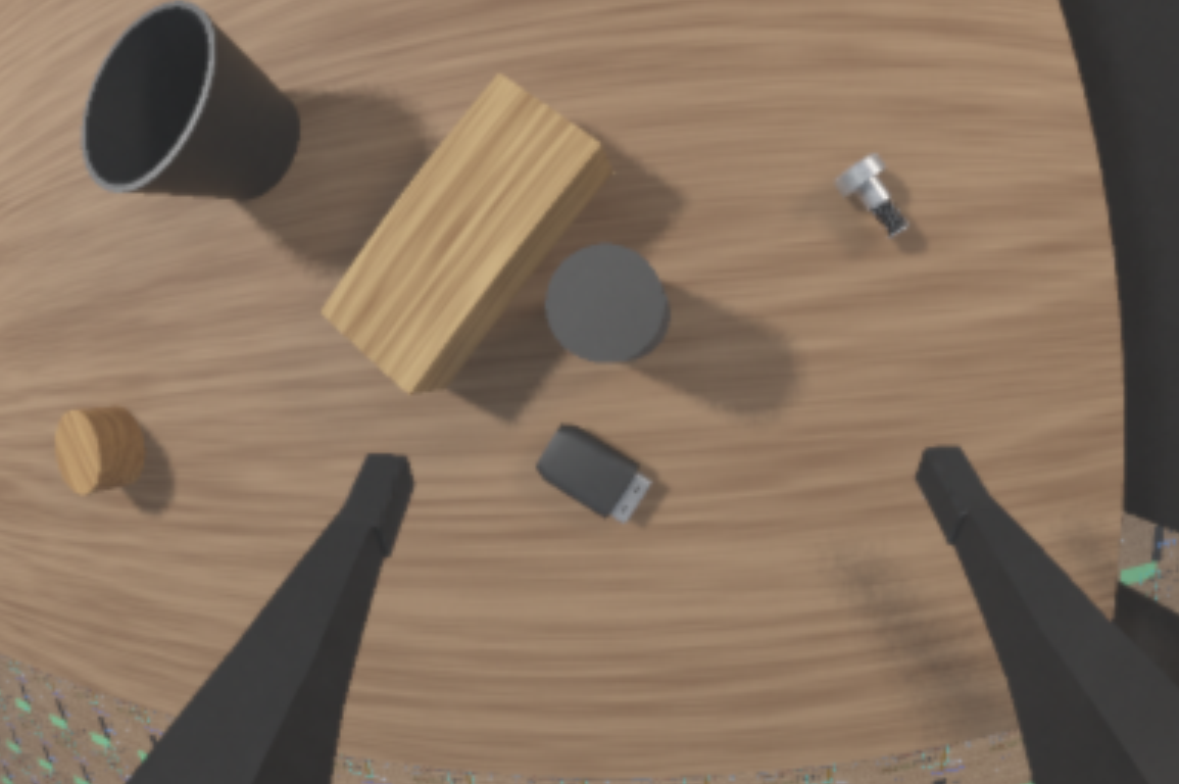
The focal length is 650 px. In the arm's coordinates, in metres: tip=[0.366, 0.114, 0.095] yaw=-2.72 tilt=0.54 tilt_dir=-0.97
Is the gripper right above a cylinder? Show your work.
Cylinder: at (607, 304)
Going straight down, the gripper lands at: (682, 410)
Offset right in the picture ≈ -0.023 m
Offset up in the picture ≈ 0.040 m
Picture right, in the arm's axes = (cos(yaw), sin(yaw)) = (cos(-2.72), sin(-2.72)) = (-0.912, -0.409)
Picture up, in the arm's axes = (-sin(yaw), cos(yaw)) = (0.409, -0.912)
Move = offset right · picture right + offset up · picture up = -0.023 · (-0.912, -0.409) + 0.040 · (0.409, -0.912) = (0.037, -0.027) m
Goal = tip + move = (0.366, 0.114) + (0.037, -0.027) = (0.403, 0.087) m
Length of the move = √(0.037² + (-0.027)²) = 0.046 m
Lined up (within 0.02 m)? 0.046 ≥ 0.02, so no
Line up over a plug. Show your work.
Plug: at (592, 473)
Going straight down, the gripper lands at: (682, 410)
Offset right in the picture ≈ -0.035 m
Offset up in the picture ≈ -0.025 m
Picture right, in the arm's axes = (cos(yaw), sin(yaw)) = (cos(-2.72), sin(-2.72)) = (-0.912, -0.409)
Picture up, in the arm's axes = (-sin(yaw), cos(yaw)) = (0.409, -0.912)
Move = offset right · picture right + offset up · picture up = -0.035 · (-0.912, -0.409) + (-0.025) · (0.409, -0.912) = (0.022, 0.037) m
Goal = tip + move = (0.366, 0.114) + (0.022, 0.037) = (0.388, 0.151) m
Length of the move = √(0.022² + 0.037²) = 0.043 m
Lined up before moving (within 0.02 m)? 0.043 ≥ 0.02, so no
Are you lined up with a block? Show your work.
Block: at (467, 237)
Going straight down, the gripper lands at: (682, 410)
Offset right in the picture ≈ -0.079 m
Offset up in the picture ≈ 0.068 m
Picture right, in the arm's axes = (cos(yaw), sin(yaw)) = (cos(-2.72), sin(-2.72)) = (-0.912, -0.409)
Picture up, in the arm's axes = (-sin(yaw), cos(yaw)) = (0.409, -0.912)
Move = offset right · picture right + offset up · picture up = -0.079 · (-0.912, -0.409) + 0.068 · (0.409, -0.912) = (0.100, -0.030) m
Goal = tip + move = (0.366, 0.114) + (0.100, -0.030) = (0.466, 0.084) m
Length of the move = √(0.100² + (-0.030)²) = 0.104 m
Lined up (within 0.02 m)? 0.104 ≥ 0.02, so no
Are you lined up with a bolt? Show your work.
Bolt: at (871, 191)
Going straight down, the gripper lands at: (682, 410)
Offset right in the picture ≈ 0.078 m
Offset up in the picture ≈ 0.089 m
Picture right, in the arm's axes = (cos(yaw), sin(yaw)) = (cos(-2.72), sin(-2.72)) = (-0.912, -0.409)
Picture up, in the arm's axes = (-sin(yaw), cos(yaw)) = (0.409, -0.912)
Move = offset right · picture right + offset up · picture up = 0.078 · (-0.912, -0.409) + 0.089 · (0.409, -0.912) = (-0.035, -0.113) m
Goal = tip + move = (0.366, 0.114) + (-0.035, -0.113) = (0.331, 0.001) m
Length of the move = √((-0.035)² + (-0.113)²) = 0.118 m
Lined up (within 0.02 m)? 0.118 ≥ 0.02, so no
